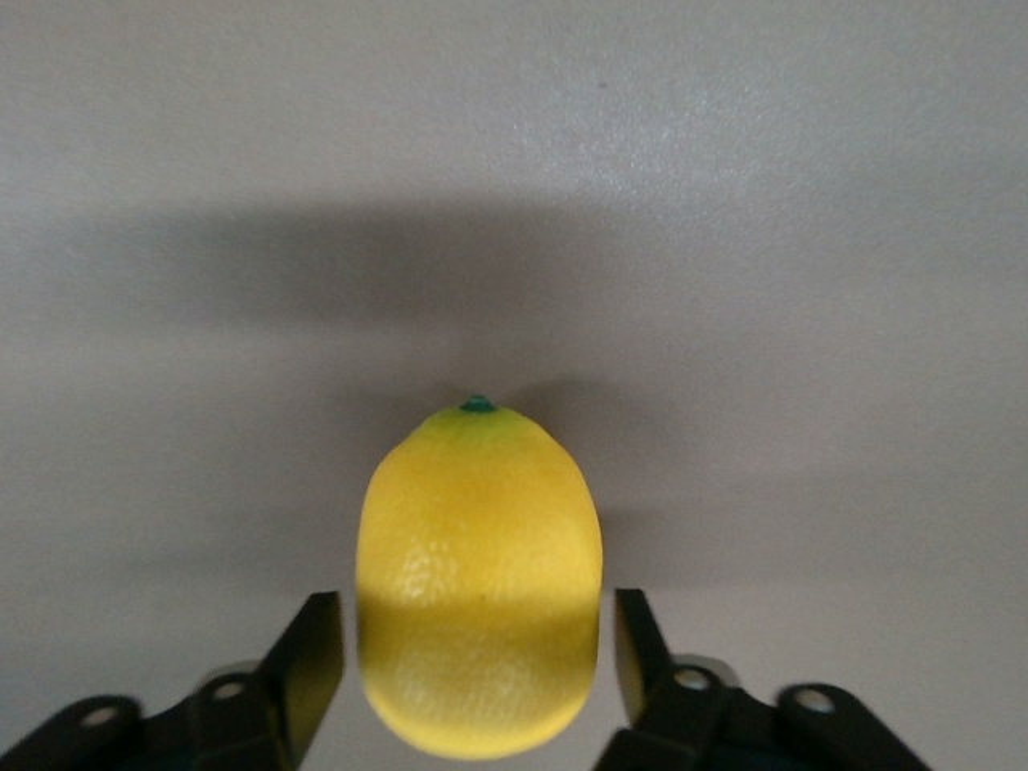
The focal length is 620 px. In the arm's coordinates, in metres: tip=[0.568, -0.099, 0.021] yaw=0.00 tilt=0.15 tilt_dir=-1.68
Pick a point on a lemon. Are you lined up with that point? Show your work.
Lemon: pixel (479, 579)
Going straight down, the gripper lands at: (477, 614)
Error right in the image ≈ 0.003 m
Error up in the image ≈ 0.031 m
Image right, in the arm's axes = (cos(yaw), sin(yaw)) = (cos(0.00), sin(0.00)) = (1.000, 0.000)
Image up, in the arm's axes = (-sin(yaw), cos(yaw)) = (0.000, 1.000)
Move = error right · image right + error up · image up = 0.003 · (1.000, 0.000) + 0.031 · (0.000, 1.000) = (0.003, 0.031) m
Target = tip + move = (0.568, -0.099) + (0.003, 0.031) = (0.571, -0.068) m
Distance to move = √(0.003² + 0.031²) = 0.031 m
Lined up (within 0.02 m)? 0.031 ≥ 0.02, so no
